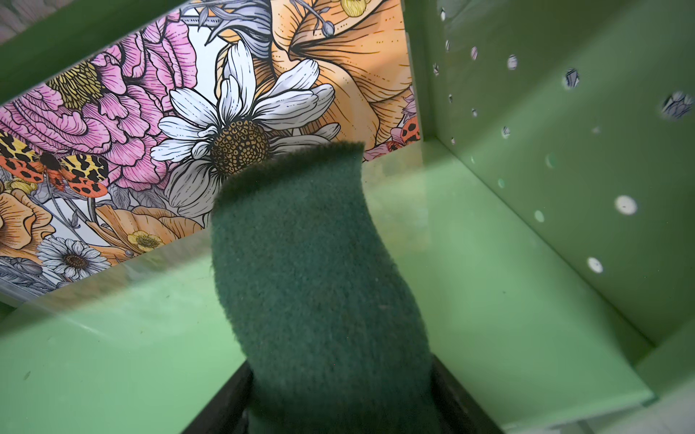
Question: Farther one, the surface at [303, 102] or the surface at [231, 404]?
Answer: The surface at [303, 102]

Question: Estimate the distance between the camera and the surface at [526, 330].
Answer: Approximately 0.100 m

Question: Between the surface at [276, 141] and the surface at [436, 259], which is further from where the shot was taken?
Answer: The surface at [276, 141]

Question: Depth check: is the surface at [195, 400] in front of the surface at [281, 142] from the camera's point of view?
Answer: Yes

